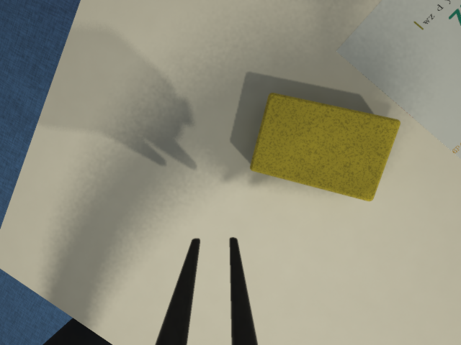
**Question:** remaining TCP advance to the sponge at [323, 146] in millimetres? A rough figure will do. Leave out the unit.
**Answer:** 35

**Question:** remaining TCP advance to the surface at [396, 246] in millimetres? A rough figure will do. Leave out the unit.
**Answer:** 22

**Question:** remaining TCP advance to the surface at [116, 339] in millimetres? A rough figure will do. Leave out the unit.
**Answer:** 28

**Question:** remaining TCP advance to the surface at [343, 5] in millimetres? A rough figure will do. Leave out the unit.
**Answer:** 92

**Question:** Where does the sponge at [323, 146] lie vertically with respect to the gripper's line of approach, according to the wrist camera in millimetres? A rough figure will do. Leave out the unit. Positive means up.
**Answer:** +57

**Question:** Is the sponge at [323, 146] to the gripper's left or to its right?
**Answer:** right

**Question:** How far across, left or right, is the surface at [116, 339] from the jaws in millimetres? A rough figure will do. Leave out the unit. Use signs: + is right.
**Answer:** -117

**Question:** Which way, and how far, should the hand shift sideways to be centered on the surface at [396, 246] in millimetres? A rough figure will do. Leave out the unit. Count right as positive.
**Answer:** +153

